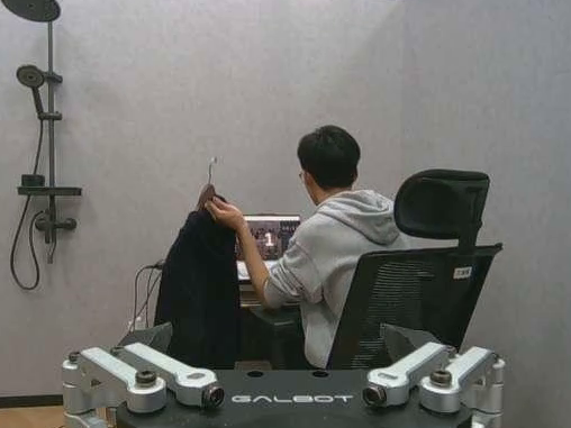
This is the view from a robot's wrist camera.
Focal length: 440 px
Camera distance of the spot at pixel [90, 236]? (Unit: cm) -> 213.1 cm
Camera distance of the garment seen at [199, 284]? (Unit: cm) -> 122.8 cm
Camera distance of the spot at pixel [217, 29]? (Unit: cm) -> 223.2 cm
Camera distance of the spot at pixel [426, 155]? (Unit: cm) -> 216.7 cm
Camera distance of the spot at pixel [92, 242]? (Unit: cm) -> 213.3 cm
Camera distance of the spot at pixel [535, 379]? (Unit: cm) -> 145.8 cm
